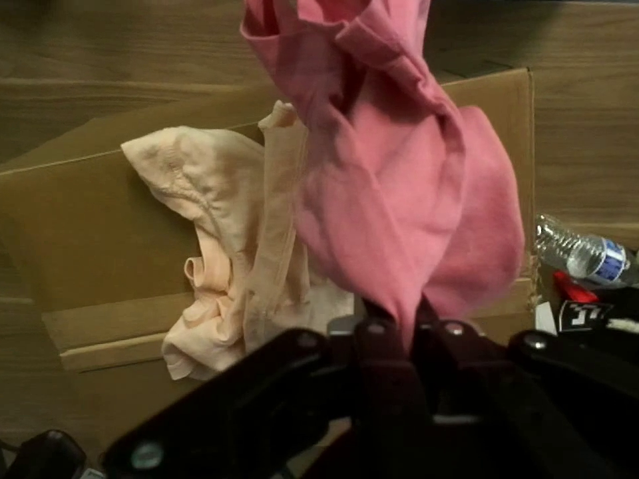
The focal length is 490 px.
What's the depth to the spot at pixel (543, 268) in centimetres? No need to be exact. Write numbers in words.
Seventy-three centimetres
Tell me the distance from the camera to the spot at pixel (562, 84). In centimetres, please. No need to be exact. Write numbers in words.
Sixty-three centimetres
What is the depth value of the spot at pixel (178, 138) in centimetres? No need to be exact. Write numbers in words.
Thirty-six centimetres
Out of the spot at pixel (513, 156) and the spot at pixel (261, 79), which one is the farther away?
The spot at pixel (261, 79)
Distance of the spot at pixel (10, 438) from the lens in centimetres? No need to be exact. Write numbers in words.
Eighty-nine centimetres
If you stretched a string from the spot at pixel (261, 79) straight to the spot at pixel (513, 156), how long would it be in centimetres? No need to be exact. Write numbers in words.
Thirty-five centimetres
